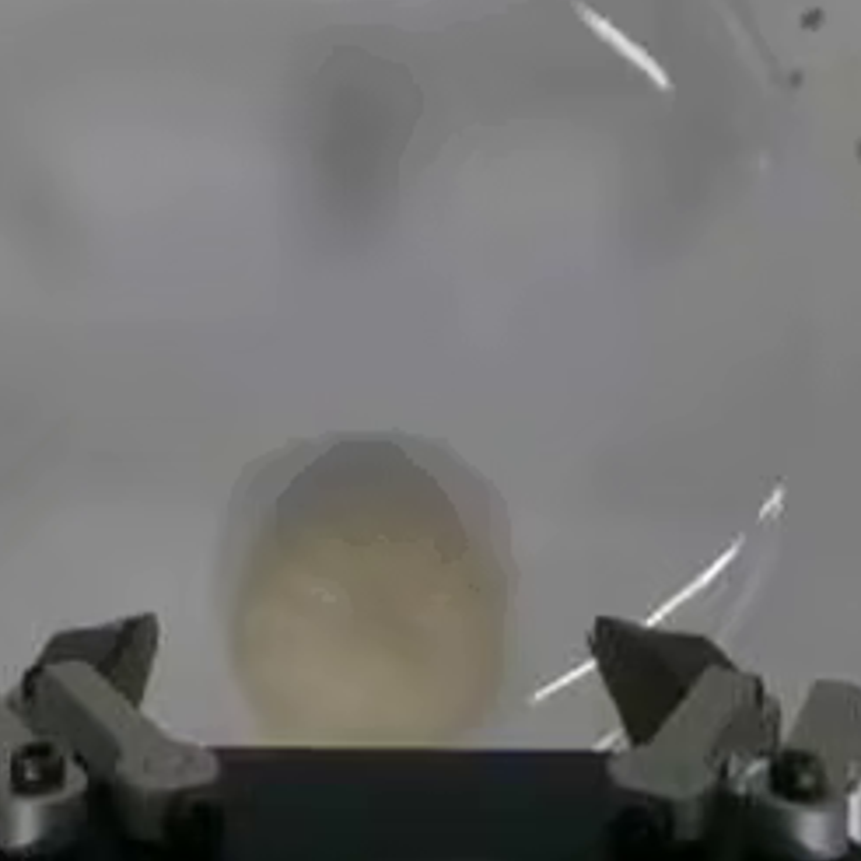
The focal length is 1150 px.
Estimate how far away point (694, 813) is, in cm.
14.9
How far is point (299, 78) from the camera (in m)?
0.352
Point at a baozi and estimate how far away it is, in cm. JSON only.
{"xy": [372, 589], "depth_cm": 35.0}
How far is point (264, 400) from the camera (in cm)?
35.1
